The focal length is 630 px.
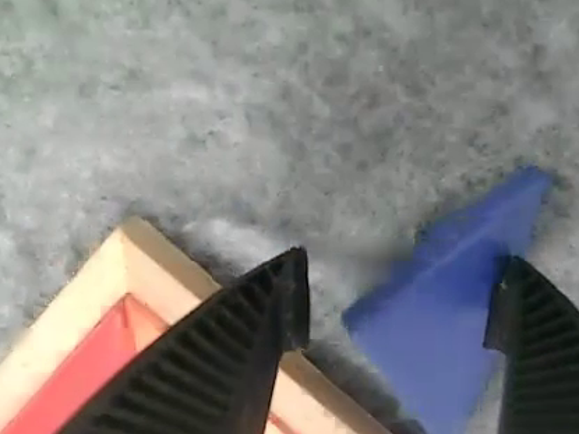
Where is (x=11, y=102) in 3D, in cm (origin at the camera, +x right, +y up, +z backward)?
(-5.8, 2.4, -13.8)

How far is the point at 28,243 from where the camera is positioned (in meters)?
0.148

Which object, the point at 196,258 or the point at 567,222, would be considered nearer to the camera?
the point at 567,222

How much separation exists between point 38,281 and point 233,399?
0.078 m

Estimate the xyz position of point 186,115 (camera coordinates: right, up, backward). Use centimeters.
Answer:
(-2.1, 2.1, -12.9)

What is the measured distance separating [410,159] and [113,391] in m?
0.066

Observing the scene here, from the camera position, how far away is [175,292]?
0.439 ft

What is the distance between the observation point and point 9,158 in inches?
5.60

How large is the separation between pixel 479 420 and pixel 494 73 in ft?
0.245

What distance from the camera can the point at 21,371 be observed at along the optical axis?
15.1 centimetres

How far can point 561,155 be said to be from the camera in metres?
0.115

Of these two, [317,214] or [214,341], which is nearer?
[214,341]

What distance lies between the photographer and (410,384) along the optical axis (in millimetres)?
127

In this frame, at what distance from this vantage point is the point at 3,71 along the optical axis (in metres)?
0.136

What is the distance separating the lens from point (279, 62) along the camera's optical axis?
12.1 cm

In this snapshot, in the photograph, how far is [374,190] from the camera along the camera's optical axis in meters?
0.125

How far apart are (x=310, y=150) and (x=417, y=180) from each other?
0.022m

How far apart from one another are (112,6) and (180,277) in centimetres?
5.6

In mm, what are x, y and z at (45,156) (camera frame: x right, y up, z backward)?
(-52, 13, -140)

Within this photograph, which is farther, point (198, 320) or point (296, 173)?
point (296, 173)

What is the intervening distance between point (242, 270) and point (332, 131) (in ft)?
0.121
